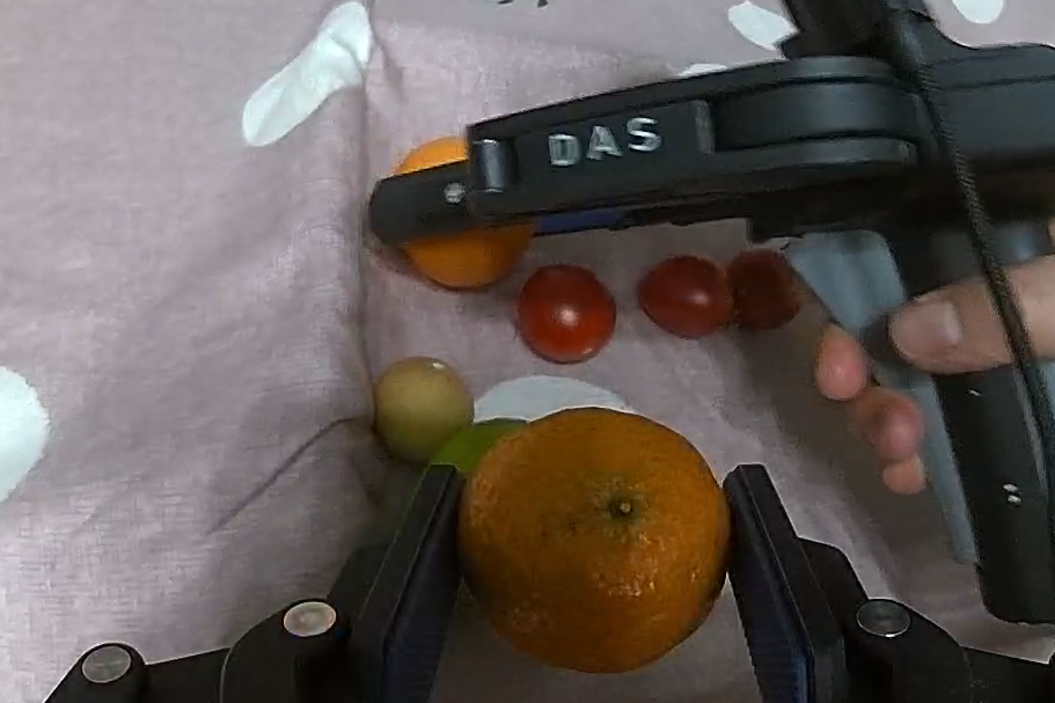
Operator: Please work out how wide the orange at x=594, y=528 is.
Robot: 4.0 cm
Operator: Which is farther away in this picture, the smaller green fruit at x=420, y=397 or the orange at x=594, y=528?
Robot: the smaller green fruit
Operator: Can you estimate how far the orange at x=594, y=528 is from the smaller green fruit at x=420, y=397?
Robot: 8.4 cm
